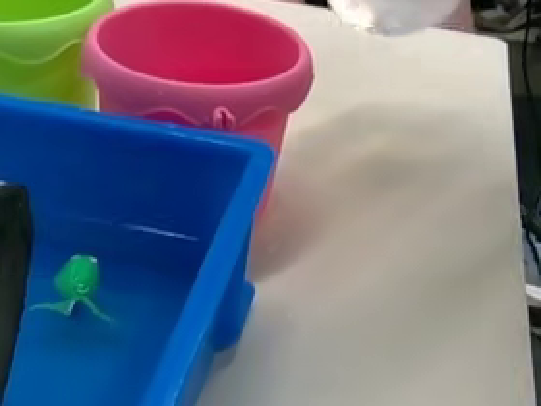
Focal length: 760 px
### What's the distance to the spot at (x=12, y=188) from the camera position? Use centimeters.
8.6 cm

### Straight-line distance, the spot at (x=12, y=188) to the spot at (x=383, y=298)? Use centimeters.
29.7 cm

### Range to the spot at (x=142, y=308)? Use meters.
0.323 m

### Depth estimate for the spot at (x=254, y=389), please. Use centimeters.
30.4 cm

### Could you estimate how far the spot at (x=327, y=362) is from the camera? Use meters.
0.325 m

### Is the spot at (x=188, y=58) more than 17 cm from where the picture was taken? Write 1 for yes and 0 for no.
1

